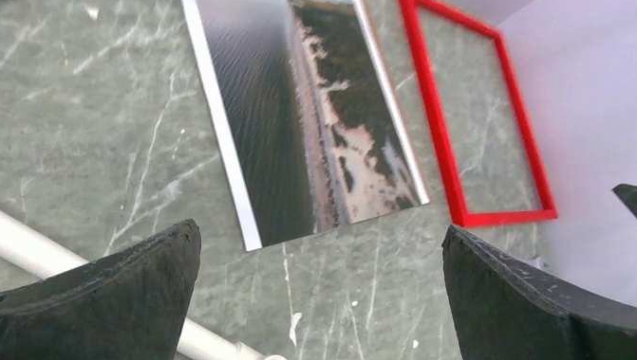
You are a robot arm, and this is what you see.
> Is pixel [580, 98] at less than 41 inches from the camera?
yes
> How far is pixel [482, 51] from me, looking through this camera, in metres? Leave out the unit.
0.860
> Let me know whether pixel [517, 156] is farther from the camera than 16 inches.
yes
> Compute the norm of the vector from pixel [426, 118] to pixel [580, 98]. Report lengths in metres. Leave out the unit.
0.373
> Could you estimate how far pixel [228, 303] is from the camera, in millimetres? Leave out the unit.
383
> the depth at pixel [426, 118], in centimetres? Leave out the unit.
66.2
